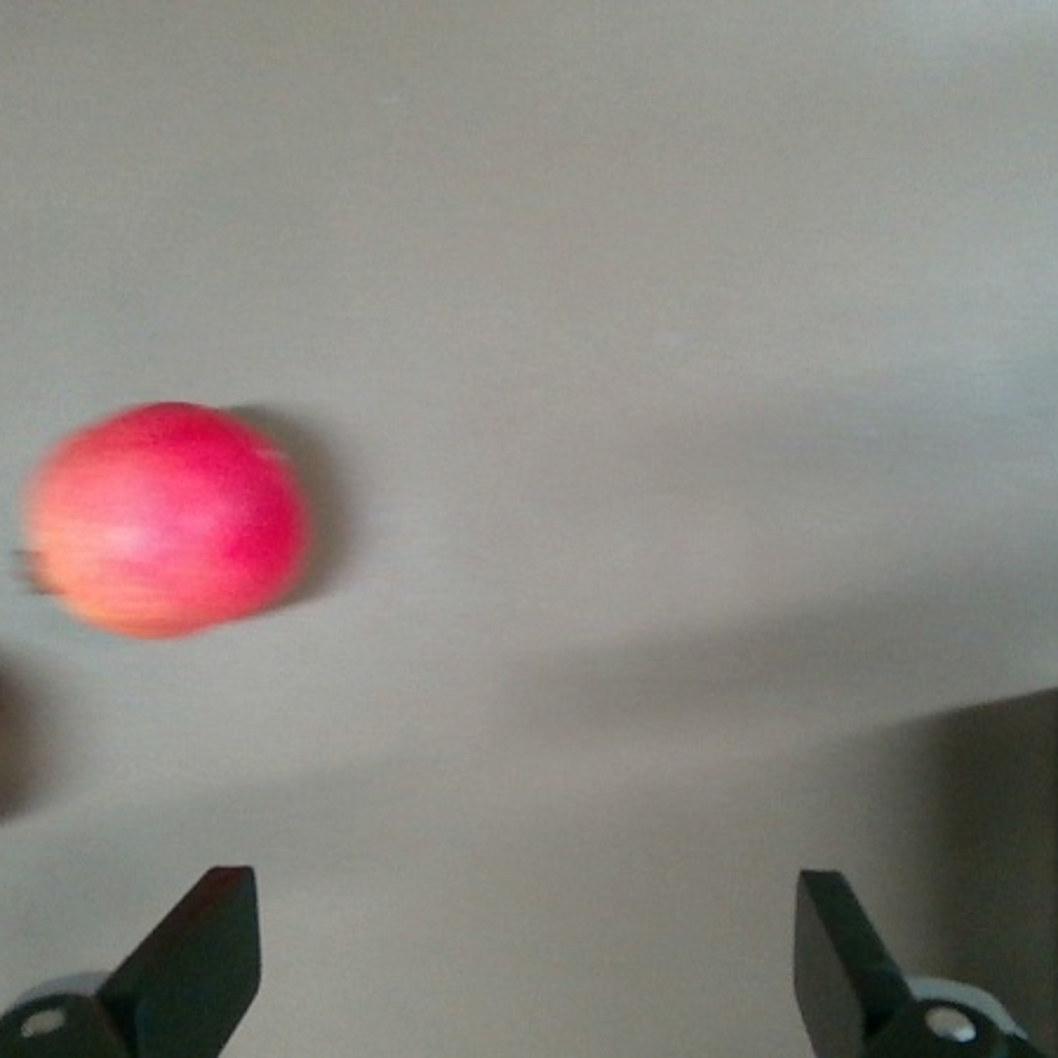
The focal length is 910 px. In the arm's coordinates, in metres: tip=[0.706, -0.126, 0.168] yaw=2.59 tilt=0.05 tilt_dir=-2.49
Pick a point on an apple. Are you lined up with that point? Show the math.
Apple: pixel (165, 518)
Where the gripper would land: (548, 725)
Error right in the image ≈ -0.106 m
Error up in the image ≈ 0.077 m
Image right, in the arm's axes = (cos(yaw), sin(yaw)) = (cos(2.59), sin(2.59)) = (-0.852, 0.524)
Image up, in the arm's axes = (-sin(yaw), cos(yaw)) = (-0.524, -0.852)
Move = error right × image right + error up × image up = -0.106 × (-0.852, 0.524) + 0.077 × (-0.524, -0.852) = (0.050, -0.121) m
New position = tip + move = (0.706, -0.126) + (0.050, -0.121) = (0.756, -0.247) m
Length of the move = √(0.050² + (-0.121)²) = 0.131 m
Lined up (within 0.02 m)? 0.131 ≥ 0.02, so no
